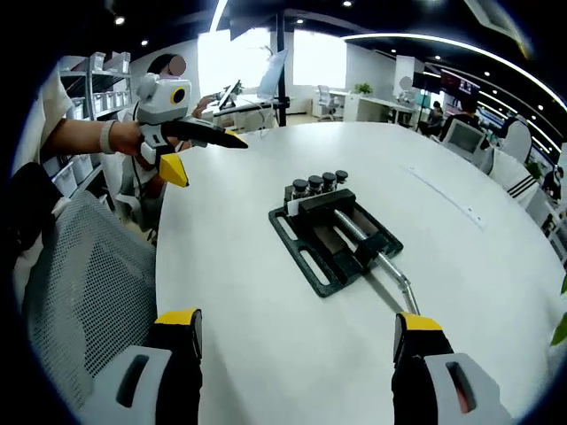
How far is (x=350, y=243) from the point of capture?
21.6 cm

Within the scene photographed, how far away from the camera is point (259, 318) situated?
16.1 centimetres

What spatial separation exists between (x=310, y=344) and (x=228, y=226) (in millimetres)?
187

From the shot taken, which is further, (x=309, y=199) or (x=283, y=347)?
(x=309, y=199)

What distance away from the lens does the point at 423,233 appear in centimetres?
23.5

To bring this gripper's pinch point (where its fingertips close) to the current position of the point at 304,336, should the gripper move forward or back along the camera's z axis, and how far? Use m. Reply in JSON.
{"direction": "forward", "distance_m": 0.021}

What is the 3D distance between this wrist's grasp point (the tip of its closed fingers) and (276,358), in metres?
0.057

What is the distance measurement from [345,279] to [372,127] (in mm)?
769

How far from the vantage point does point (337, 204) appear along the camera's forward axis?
0.759 feet

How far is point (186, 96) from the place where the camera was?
0.195 m

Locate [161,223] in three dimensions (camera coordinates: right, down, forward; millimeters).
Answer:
(-219, -1, 261)

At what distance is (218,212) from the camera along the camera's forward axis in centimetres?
27.7

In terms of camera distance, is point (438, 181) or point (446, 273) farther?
point (438, 181)

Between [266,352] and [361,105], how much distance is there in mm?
3984

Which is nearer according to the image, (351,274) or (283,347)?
(283,347)

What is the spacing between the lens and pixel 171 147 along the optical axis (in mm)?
182

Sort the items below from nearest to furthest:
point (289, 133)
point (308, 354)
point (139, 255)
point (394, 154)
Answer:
point (308, 354)
point (139, 255)
point (394, 154)
point (289, 133)

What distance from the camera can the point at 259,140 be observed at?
1.756 ft

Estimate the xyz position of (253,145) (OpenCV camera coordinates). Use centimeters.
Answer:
(-11.0, -22.5, 49.8)

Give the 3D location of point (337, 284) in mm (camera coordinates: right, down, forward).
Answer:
(46, 62, 182)

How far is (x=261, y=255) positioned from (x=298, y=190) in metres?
0.092

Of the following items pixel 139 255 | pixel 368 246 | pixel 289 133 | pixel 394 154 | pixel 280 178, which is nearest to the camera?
pixel 368 246

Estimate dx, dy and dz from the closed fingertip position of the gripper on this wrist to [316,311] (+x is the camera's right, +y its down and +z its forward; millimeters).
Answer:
(20, 22, 40)

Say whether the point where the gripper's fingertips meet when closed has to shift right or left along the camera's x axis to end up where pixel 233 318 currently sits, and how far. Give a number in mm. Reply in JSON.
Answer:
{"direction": "left", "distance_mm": 61}

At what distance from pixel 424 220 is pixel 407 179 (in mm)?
144

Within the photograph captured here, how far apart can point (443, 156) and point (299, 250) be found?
2.344 feet

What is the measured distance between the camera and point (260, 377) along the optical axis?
118mm
